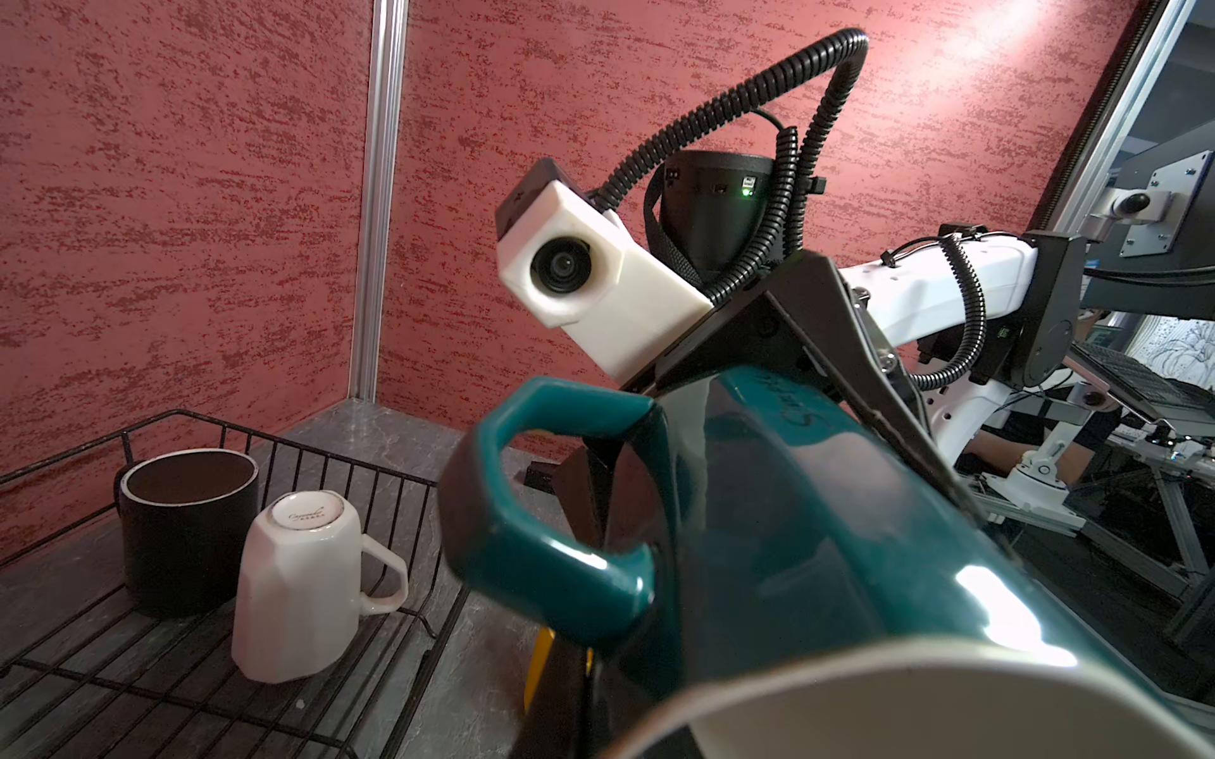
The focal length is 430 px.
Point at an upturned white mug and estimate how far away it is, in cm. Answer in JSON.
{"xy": [295, 586], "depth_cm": 29.8}
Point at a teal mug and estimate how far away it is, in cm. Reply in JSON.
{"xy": [821, 558], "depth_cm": 5.5}
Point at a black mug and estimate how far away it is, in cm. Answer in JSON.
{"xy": [188, 526], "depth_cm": 31.9}
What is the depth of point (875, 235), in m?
0.661
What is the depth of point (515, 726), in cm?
35.3
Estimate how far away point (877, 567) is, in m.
0.052
